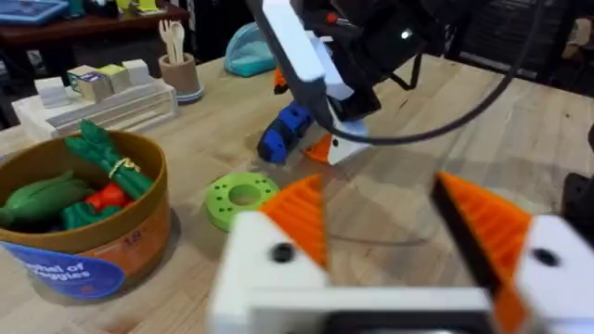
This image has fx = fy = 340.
Q: distance camera the green disc @ (239, 197)
A: It's 407 millimeters away.
Q: I'd like the distance from the camera to the spot at (140, 119).
A: Close to 517 millimeters.
Q: The spot at (192, 239) — depth?
A: Looks like 359 millimeters.
